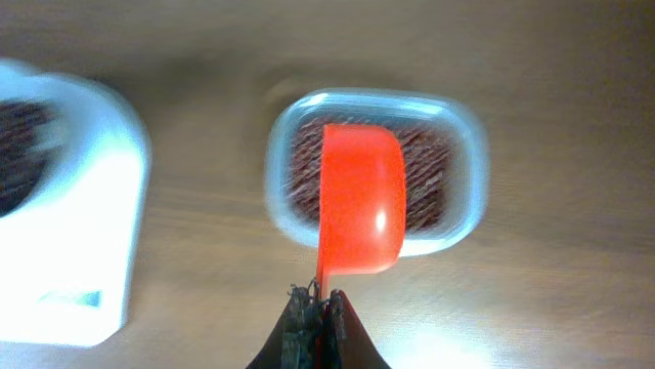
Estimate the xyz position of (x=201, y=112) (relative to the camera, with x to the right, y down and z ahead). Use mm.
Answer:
(-123, -71, 329)

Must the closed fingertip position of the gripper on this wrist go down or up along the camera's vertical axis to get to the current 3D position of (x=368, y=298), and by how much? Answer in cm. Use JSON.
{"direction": "down", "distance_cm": 7.2}

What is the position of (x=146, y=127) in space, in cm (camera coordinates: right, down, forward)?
(-17.5, -5.5, 32.4)

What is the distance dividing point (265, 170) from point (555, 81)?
320 mm

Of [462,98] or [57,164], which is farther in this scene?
[462,98]

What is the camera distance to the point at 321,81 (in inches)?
13.39

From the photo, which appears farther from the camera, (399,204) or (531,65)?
(531,65)

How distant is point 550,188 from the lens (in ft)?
1.096

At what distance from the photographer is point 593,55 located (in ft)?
1.177

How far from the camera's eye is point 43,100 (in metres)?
0.279

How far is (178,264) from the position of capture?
0.306m

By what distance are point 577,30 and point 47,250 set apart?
1.868 feet

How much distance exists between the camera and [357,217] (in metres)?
0.105

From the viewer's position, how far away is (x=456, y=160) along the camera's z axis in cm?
27.7

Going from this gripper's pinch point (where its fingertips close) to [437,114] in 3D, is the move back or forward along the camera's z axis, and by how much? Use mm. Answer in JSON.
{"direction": "forward", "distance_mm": 168}

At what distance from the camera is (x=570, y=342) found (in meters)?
0.312

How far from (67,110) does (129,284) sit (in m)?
0.161

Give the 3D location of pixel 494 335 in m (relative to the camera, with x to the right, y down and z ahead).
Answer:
(0.160, 0.143, 0.310)

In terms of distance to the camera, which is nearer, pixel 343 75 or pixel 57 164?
pixel 57 164

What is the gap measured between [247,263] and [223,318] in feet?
0.172

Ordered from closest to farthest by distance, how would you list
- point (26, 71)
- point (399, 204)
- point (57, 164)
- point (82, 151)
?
1. point (399, 204)
2. point (57, 164)
3. point (82, 151)
4. point (26, 71)

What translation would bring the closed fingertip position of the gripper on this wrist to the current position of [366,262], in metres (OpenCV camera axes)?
(0.014, -0.009, 0.012)

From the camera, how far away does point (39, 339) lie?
11.45 inches

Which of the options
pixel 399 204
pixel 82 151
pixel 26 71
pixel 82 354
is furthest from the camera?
pixel 26 71

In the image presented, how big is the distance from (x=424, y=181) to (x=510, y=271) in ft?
0.442

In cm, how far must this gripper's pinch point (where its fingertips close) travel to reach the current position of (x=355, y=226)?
2.6

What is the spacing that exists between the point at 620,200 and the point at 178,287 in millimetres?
444
